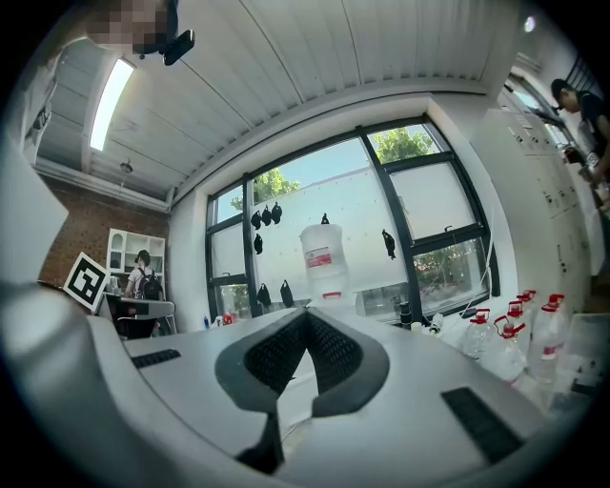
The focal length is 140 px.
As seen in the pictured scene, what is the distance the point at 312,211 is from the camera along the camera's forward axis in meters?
1.652

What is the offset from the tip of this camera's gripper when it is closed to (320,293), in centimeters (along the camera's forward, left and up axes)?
(74.2, -9.7, -27.2)

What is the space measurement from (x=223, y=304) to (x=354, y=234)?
2.223m

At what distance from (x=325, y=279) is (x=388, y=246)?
2.627 ft

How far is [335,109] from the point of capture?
1350mm

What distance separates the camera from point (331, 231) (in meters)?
0.897

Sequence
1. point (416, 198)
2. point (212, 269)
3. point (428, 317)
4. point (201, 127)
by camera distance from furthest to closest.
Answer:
point (212, 269)
point (201, 127)
point (416, 198)
point (428, 317)

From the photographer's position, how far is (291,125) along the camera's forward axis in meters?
1.533

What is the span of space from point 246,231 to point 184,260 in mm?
1391

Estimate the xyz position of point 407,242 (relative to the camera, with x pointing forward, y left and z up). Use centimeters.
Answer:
(113.9, -91.3, -2.2)

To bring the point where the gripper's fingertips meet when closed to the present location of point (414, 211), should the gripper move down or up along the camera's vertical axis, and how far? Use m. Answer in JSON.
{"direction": "up", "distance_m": 0.333}

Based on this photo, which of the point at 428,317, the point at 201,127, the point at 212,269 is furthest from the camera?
the point at 212,269

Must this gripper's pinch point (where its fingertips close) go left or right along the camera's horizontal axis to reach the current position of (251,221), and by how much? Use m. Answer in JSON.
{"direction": "left", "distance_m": 0.765}

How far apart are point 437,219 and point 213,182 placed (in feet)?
10.340

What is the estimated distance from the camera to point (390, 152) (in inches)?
54.02

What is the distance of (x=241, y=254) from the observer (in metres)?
1.916

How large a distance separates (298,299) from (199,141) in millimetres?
2675

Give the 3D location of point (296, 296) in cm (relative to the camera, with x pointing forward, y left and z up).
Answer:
(156.4, 10.3, -64.4)

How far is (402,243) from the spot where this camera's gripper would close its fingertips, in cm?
136.8

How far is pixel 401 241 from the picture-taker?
116.1 cm

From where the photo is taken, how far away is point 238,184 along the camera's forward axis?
222.4 centimetres

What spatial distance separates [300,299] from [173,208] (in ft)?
11.694

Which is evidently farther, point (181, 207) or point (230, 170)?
point (181, 207)

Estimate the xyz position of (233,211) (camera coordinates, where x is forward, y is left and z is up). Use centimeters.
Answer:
(222.8, 121.8, 48.6)

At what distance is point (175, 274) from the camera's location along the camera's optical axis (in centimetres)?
216.0

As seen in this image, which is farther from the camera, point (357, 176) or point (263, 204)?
point (263, 204)

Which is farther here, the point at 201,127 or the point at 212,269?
the point at 212,269
